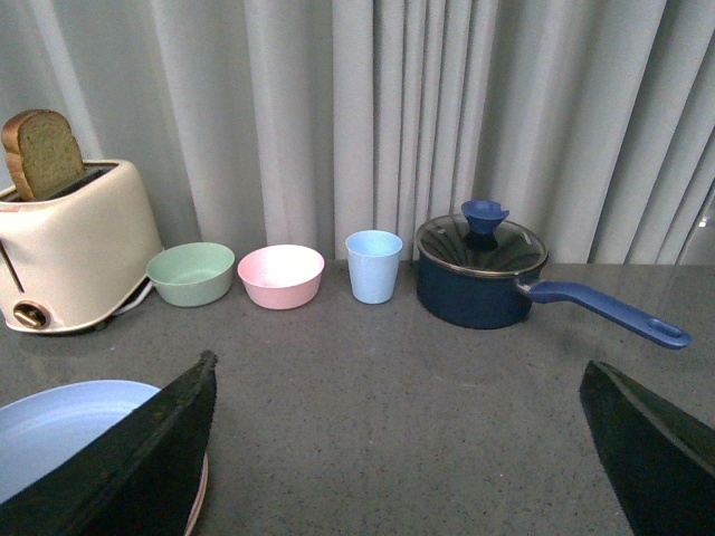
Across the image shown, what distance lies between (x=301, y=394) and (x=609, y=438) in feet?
1.30

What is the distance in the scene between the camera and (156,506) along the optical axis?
0.249 ft

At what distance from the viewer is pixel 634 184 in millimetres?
639

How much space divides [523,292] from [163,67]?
52.8cm

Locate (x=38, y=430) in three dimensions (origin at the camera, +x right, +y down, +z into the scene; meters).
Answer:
(-0.287, 0.141, 0.395)

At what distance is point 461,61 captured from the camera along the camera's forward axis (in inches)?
21.58

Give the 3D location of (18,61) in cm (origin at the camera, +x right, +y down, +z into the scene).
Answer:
(-44.5, -27.7, 57.8)

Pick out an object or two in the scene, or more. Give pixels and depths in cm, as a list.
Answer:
- long handle (609, 312): 43.8 cm

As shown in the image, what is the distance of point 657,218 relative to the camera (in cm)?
67.0

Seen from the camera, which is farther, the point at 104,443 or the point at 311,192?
the point at 311,192

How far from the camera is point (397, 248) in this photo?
1.967 feet

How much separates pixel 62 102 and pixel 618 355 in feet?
2.60

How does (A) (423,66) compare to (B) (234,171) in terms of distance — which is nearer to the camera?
(A) (423,66)

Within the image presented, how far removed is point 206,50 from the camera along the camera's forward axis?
571 millimetres

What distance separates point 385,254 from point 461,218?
123 millimetres

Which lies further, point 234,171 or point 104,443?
point 234,171

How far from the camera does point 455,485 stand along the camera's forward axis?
371mm

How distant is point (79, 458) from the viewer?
0.07 meters
